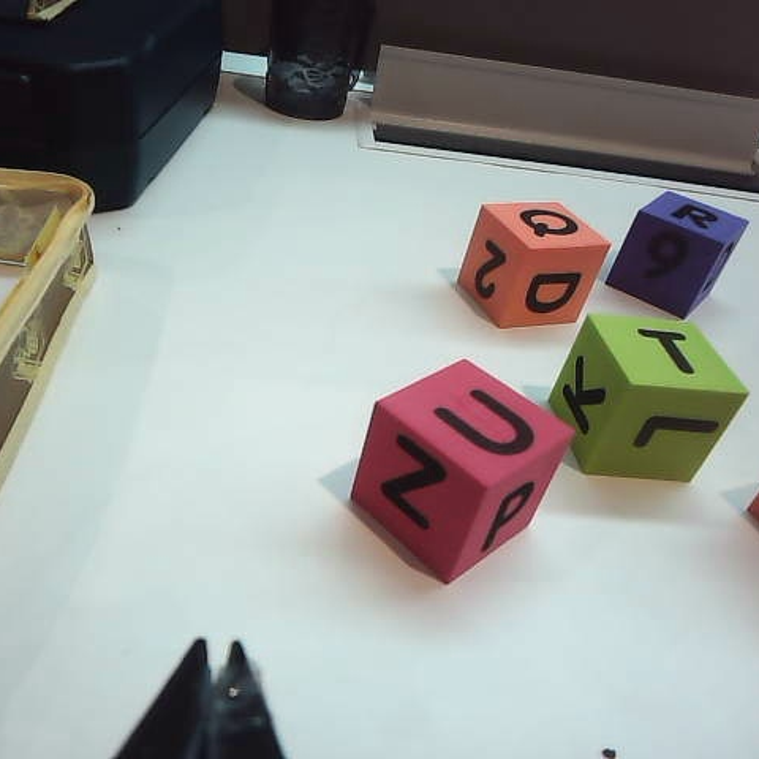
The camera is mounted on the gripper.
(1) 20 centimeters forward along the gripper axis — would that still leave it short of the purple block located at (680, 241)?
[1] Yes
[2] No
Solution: 1
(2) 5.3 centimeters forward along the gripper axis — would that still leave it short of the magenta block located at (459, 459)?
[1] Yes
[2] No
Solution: 1
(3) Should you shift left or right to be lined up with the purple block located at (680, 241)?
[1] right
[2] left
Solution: 1
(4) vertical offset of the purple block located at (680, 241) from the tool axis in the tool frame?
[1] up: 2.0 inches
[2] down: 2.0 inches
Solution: 2
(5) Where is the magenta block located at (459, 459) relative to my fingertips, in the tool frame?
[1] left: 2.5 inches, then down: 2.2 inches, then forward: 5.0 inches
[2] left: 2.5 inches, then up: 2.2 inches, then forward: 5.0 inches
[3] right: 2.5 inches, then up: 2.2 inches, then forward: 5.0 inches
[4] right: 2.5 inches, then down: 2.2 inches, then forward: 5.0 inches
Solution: 4
